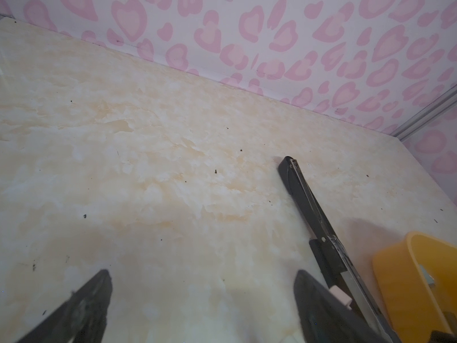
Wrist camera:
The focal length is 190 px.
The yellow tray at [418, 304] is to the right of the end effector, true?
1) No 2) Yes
2
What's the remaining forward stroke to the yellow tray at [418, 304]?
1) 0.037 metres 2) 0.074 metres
2
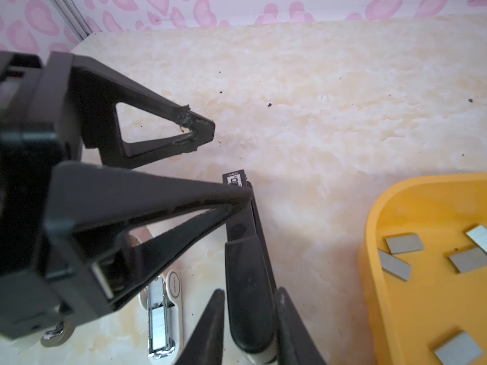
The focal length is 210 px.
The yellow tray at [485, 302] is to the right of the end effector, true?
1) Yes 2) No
1
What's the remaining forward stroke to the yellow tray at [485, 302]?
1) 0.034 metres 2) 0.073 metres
1
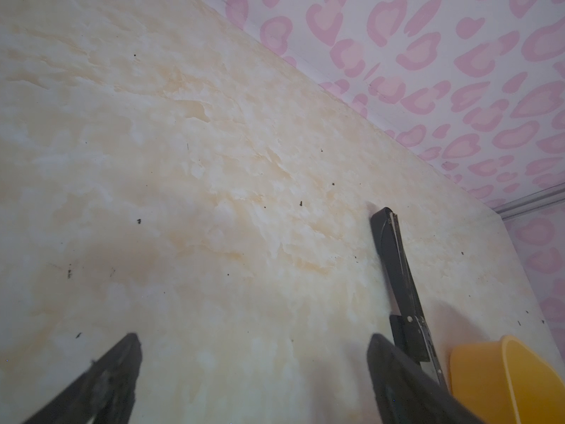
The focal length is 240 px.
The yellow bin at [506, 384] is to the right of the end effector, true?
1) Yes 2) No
1
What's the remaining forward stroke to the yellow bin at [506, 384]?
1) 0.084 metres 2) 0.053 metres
1
